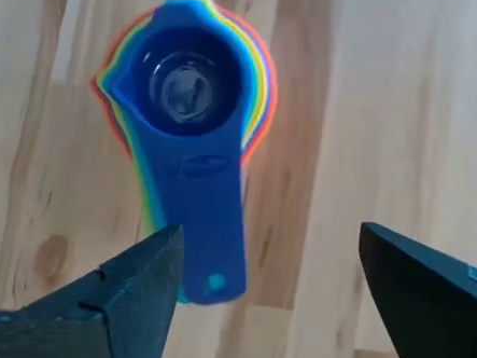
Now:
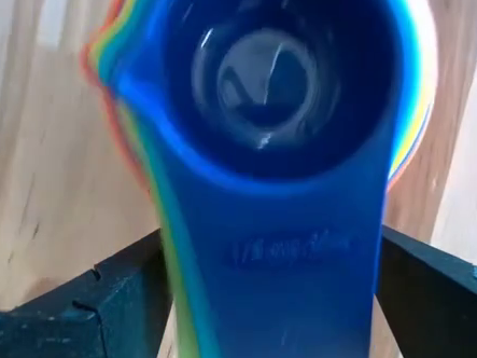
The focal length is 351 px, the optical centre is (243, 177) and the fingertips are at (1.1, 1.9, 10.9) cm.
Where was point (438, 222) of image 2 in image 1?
[315, 184]
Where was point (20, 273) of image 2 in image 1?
[37, 231]
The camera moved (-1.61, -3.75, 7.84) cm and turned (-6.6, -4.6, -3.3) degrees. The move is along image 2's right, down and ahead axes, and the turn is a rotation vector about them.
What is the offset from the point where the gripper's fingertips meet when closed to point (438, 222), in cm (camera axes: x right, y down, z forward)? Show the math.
Match in image 1: (315, 184)
Lens distortion: small
Corrected for the turn = (315, 184) rotated by (6.6, 4.6, 3.3) degrees = (346, 148)
Parallax in x = 346 − 438 = -92 px
Pixels from centre = 346 − 243 = 103 px
Depth = (focal length × move right − pixels from centre × move ahead) / parallax = (351 × (-1.61) − 103 × 7.84) / (-92) = (-565.11 − 807.52) / (-92) = -1372.63 / (-92) = 14.9 cm
Right of the camera = (x − centre x) × depth / focal length = (438 − 243) × 14.9 / 351 = 8.3 cm
Down from the camera = (y − centre y) × depth / focal length = (222 − 177) × 14.9 / 351 = 1.9 cm
From the fingertips = (right, down, depth) − fingertips = (8.3, 1.9, 14.9) − (1.1, 1.9, 10.9) = (7.2, 0.0, 4.0) cm
Between the fingers? no
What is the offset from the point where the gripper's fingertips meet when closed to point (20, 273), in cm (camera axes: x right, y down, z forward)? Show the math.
Match in image 1: (37, 231)
Lens distortion: small
Corrected for the turn = (37, 231) rotated by (6.6, 4.6, 3.3) degrees = (73, 178)
Parallax in y = 178 − 273 = -95 px
Pixels from centre = 178 − 177 = 1 px
Depth = (focal length × move down − pixels from centre × move ahead) / parallax = (351 × (-3.75) − 1 × 7.84) / (-95) = (-1316.25 − 7.84) / (-95) = -1324.09 / (-95) = 13.9 cm
Right of the camera = (x − centre x) × depth / focal length = (20 − 243) × 13.9 / 351 = -8.8 cm
Down from the camera = (y − centre y) × depth / focal length = (273 − 177) × 13.9 / 351 = 3.8 cm
From the fingertips = (right, down, depth) − fingertips = (-8.8, 3.8, 13.9) − (1.1, 1.9, 10.9) = (-9.9, 1.9, 3.0) cm
Between the fingers? no
